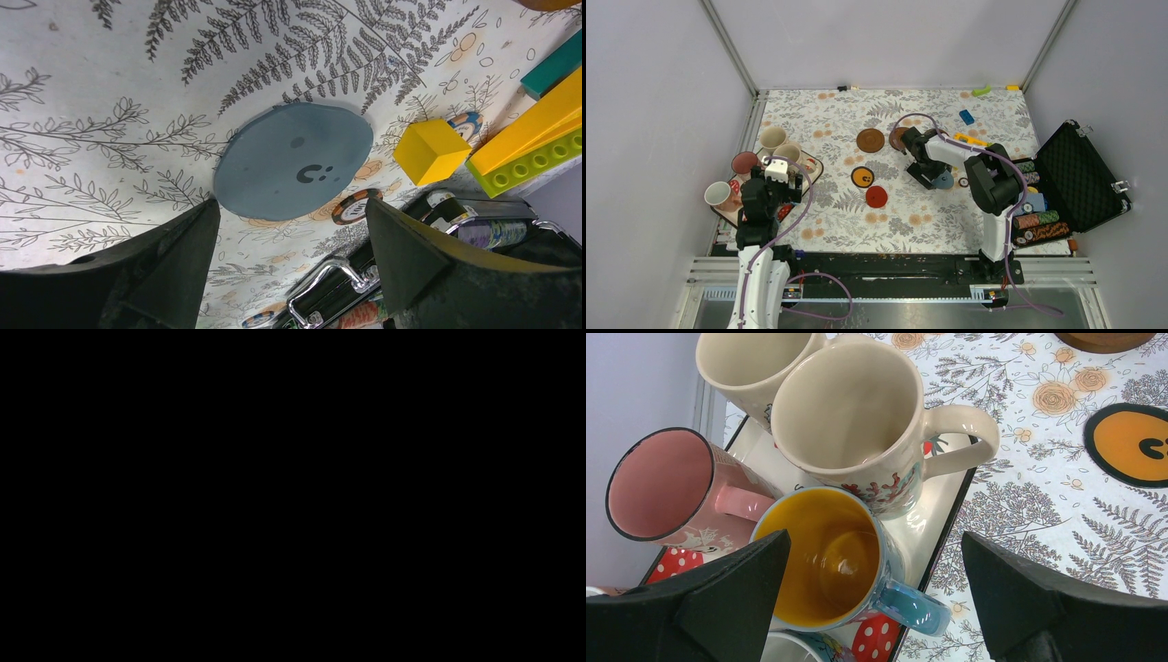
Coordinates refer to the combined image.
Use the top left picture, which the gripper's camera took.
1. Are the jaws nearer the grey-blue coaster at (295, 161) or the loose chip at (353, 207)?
grey-blue coaster
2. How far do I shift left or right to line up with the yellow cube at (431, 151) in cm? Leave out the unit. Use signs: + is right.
7.1
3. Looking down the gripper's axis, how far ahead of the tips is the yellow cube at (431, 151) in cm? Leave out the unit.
2.1
